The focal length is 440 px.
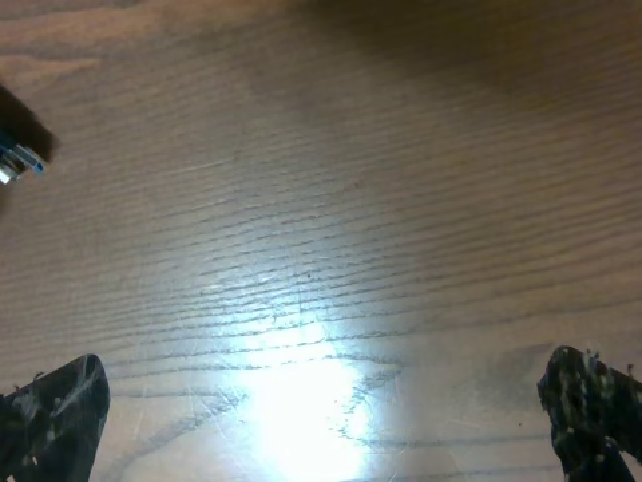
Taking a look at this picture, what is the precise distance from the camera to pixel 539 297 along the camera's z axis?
0.717 ft

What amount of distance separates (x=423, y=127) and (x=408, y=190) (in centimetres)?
3.0

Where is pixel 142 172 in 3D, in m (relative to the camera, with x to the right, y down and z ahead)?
(-0.087, -0.034, 0.211)

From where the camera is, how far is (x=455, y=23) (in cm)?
19.0

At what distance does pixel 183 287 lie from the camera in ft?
0.74

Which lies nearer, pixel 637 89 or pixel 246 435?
pixel 637 89

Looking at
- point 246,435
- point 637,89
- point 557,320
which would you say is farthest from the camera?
point 246,435

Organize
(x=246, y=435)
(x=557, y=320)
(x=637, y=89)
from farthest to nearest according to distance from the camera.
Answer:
(x=246, y=435) > (x=557, y=320) > (x=637, y=89)

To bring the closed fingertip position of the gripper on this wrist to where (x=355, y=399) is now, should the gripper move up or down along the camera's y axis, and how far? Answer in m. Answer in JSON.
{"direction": "down", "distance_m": 0.052}

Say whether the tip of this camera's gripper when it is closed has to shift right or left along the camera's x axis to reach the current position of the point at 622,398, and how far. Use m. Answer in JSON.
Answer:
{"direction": "right", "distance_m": 0.052}

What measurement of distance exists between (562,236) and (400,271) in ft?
0.26

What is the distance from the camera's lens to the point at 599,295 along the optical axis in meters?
0.22

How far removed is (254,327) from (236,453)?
0.261 feet

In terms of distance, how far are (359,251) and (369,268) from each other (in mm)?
11

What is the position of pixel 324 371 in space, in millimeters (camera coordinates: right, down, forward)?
(2, 70, 233)

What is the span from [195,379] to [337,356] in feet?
0.26

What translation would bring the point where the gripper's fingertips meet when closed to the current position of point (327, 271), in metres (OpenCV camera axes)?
(0.004, -0.019, 0.124)

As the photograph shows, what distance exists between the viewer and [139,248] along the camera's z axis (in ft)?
0.72

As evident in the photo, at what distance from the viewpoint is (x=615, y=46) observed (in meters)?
0.19

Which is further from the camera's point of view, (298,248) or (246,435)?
(246,435)

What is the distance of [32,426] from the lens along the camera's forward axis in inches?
2.81

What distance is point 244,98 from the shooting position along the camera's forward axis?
0.659 ft

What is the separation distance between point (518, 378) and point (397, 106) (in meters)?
0.15

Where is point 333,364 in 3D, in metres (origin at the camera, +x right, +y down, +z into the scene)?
(0.007, 0.066, 0.232)

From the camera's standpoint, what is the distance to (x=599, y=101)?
19.5cm

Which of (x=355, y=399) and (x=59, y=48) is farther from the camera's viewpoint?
(x=355, y=399)

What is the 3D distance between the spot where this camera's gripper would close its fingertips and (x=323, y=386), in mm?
147
